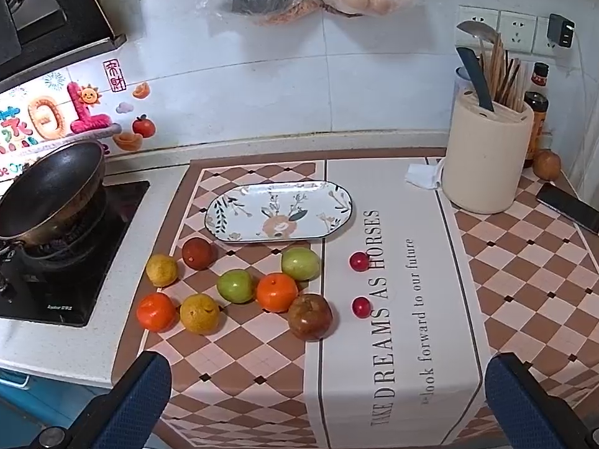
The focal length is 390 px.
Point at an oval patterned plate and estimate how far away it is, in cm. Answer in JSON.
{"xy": [265, 212], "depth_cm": 73.9}
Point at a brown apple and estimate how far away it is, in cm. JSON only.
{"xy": [310, 315], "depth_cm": 52.4}
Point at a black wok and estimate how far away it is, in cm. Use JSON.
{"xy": [41, 206], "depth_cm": 71.9}
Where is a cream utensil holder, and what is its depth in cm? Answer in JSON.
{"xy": [486, 144], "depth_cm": 60.3}
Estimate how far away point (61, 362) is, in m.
0.536
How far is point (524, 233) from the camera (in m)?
0.666
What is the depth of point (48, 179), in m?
0.741
